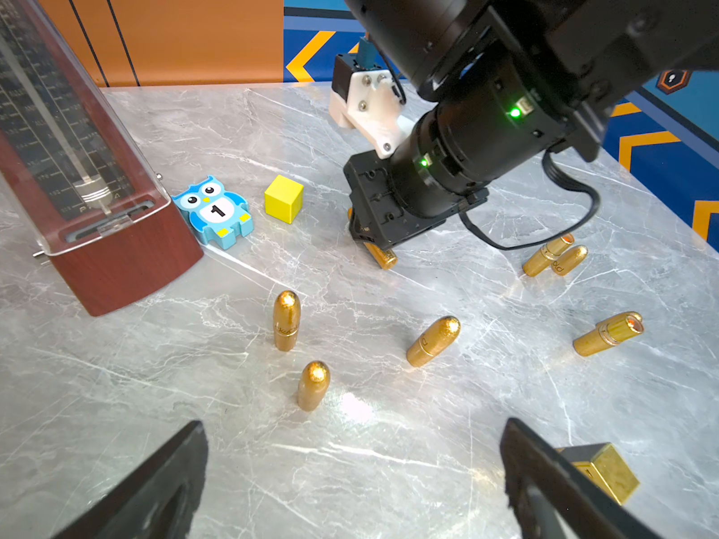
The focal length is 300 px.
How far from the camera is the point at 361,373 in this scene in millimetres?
254

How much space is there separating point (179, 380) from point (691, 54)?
0.308 meters

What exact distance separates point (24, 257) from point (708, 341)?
0.695 meters

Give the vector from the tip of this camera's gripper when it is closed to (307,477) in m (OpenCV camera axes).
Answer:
(-0.035, 0.085, 0.114)

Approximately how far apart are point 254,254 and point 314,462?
173 millimetres

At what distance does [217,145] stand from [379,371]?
30.1 centimetres

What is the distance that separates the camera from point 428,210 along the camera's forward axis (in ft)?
0.707

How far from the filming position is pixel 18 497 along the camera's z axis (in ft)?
0.576

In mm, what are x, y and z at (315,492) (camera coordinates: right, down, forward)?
(-30, 141, 207)

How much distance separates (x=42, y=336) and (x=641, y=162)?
87.5 cm

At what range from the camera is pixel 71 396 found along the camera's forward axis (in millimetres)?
205

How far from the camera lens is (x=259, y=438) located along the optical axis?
0.707 ft

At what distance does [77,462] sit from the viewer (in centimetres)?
18.9

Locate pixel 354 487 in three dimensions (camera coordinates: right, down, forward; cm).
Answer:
(-0.4, 14.2, 21.3)

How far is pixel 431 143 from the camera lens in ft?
0.604

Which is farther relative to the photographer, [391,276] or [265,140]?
[265,140]

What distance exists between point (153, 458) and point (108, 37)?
496mm

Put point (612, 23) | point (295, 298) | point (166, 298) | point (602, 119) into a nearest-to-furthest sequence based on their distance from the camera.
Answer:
point (612, 23) < point (602, 119) < point (295, 298) < point (166, 298)

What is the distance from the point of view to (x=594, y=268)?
0.381 metres

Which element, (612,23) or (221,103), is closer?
(612,23)

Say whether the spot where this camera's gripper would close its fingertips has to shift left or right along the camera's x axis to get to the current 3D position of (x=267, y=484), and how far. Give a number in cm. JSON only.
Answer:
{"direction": "left", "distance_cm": 6.1}

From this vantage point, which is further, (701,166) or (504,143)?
(701,166)

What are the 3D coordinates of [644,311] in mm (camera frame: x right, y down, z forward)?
(336, 46, 361)

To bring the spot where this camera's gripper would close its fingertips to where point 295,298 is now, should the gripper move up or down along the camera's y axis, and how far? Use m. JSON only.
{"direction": "up", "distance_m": 0.031}

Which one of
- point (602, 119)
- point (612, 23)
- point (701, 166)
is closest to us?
point (612, 23)

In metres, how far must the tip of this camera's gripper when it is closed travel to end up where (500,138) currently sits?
0.143

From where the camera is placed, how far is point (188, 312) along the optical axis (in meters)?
0.249
